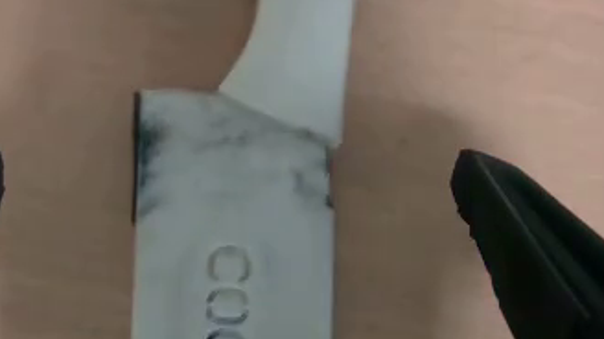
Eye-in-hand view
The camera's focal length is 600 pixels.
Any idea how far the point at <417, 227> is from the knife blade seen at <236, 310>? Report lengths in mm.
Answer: Around 56 mm
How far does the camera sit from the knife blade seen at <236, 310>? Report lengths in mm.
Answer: Around 135 mm
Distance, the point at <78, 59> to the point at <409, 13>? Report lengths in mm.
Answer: Around 96 mm
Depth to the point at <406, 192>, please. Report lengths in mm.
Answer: Around 165 mm
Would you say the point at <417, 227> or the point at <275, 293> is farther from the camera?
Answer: The point at <417, 227>
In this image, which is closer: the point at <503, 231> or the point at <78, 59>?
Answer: The point at <503, 231>
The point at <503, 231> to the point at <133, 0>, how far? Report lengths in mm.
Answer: Around 116 mm
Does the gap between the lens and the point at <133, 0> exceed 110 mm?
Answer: Yes
